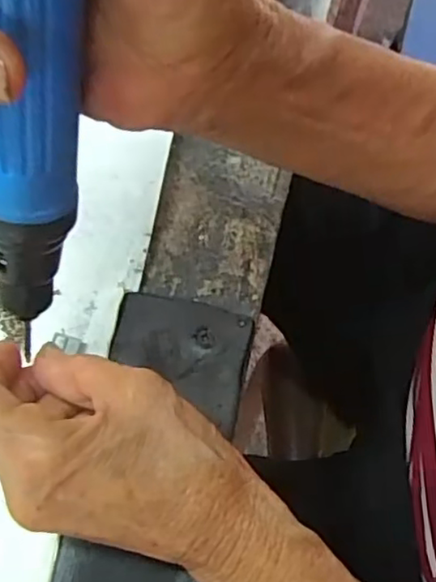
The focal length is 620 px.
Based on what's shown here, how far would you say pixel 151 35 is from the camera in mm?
168

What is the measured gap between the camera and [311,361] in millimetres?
467

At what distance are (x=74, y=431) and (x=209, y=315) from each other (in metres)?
0.102

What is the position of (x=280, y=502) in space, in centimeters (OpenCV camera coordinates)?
(2.1, 7.2, 20.1)

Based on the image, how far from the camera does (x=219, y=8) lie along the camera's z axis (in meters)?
0.166

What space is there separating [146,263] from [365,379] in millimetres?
222

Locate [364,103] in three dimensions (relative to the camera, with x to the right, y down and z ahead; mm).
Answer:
(49, -61, 230)

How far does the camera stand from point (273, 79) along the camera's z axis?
0.659 ft

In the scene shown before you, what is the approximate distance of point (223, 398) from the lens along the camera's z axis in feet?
0.841

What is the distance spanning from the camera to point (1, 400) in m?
0.197

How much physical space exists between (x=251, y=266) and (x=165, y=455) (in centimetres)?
12.6

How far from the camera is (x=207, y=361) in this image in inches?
10.42

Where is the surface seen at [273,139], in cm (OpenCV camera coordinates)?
(1.8, -4.8, 22.3)

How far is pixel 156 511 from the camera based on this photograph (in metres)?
0.186

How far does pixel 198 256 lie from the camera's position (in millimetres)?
299

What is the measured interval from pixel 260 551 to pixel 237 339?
0.100 metres

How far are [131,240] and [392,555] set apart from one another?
0.829 feet
